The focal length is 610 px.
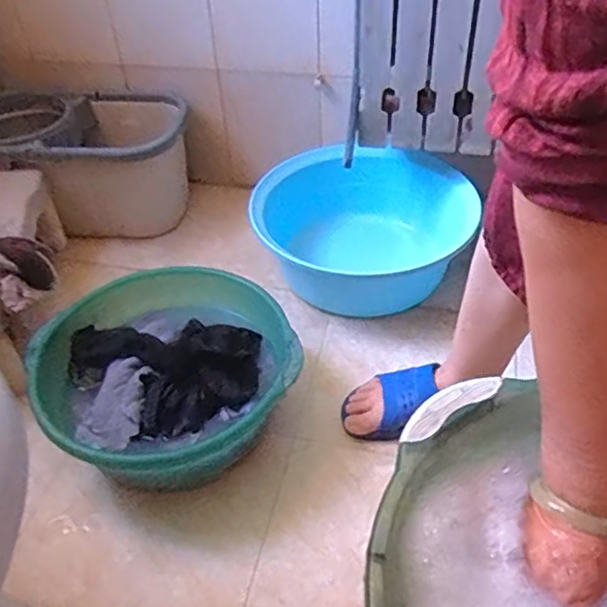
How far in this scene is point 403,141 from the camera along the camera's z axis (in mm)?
1024

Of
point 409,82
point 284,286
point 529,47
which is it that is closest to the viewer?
point 529,47

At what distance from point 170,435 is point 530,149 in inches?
23.51

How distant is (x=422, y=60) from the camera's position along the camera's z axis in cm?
92.7

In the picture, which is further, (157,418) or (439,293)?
(439,293)

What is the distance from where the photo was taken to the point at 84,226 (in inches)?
46.19

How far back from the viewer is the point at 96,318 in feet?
2.844

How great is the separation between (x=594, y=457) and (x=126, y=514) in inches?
23.90

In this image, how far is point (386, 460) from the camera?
82.5cm

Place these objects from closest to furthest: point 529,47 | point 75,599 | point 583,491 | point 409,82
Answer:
point 529,47
point 583,491
point 75,599
point 409,82

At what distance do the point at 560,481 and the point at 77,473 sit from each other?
0.654 m

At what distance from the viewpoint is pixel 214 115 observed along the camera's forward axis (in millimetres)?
1222

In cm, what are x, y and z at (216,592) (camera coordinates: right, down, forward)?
(-10.1, 33.3, 70.1)

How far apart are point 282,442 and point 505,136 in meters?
0.635

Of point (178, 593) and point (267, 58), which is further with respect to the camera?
point (267, 58)

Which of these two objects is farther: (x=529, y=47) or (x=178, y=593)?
(x=178, y=593)

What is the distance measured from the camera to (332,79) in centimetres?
112.0

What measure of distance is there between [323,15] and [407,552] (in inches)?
37.28

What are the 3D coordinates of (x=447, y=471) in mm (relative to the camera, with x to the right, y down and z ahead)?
(98, 115, 415)

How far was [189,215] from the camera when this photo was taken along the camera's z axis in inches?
49.65

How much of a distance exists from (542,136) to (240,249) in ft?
3.078

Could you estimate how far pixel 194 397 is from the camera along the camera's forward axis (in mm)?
776

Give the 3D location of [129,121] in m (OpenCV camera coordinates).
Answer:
(-0.351, -0.367, 1.224)
